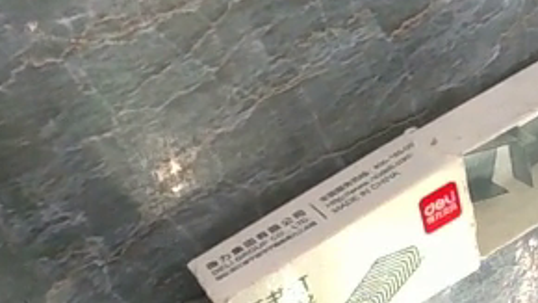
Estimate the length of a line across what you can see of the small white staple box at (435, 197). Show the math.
Real span ≈ 3.0 cm
Edges: (399, 138), (477, 267)
Span in pixels = √((477 - 399)² + (267 - 138)²) = 151 px
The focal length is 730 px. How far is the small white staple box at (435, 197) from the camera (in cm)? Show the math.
Depth = focal length · real span / span in pixels = 730 · 3.0 / 151 = 14.5 cm
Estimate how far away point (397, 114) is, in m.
0.144
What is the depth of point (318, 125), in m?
0.138
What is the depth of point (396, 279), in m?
0.140
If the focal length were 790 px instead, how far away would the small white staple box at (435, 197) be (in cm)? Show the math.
Depth = focal length · real span / span in pixels = 790 · 3.0 / 151 = 15.7 cm
